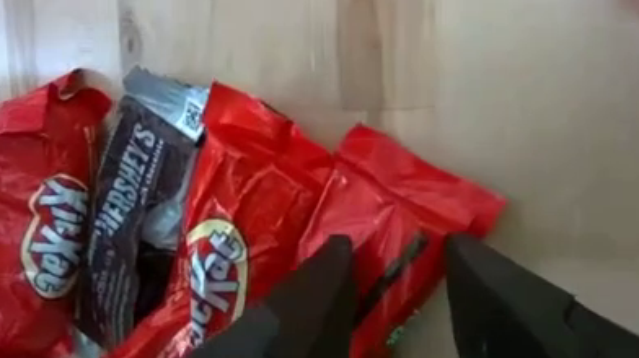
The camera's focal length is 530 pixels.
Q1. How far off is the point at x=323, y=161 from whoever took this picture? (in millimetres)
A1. 119 millimetres.

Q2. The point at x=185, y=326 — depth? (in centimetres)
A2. 12.3 centimetres.

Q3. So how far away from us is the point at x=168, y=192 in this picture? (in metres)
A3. 0.132 metres.

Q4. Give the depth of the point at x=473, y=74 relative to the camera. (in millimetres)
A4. 110 millimetres.

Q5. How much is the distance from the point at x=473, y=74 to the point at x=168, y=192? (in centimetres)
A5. 7.7 centimetres.

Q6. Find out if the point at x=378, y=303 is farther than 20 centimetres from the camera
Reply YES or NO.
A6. NO.

